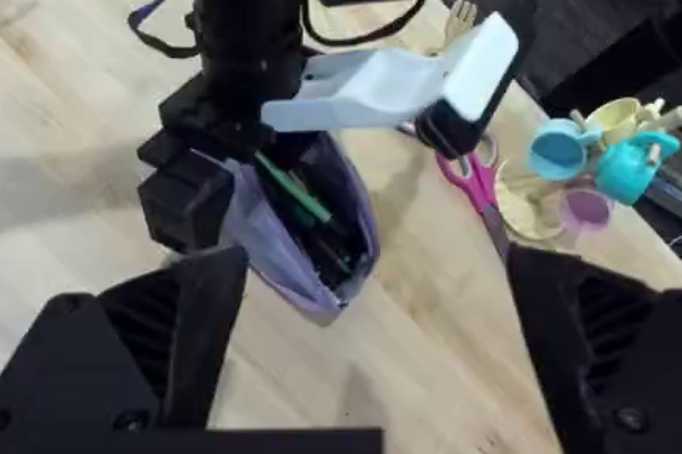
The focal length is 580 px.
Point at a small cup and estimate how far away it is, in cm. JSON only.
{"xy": [558, 151], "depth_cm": 56.2}
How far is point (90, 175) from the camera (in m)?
0.483
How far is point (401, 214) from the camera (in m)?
0.583
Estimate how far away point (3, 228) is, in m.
0.448
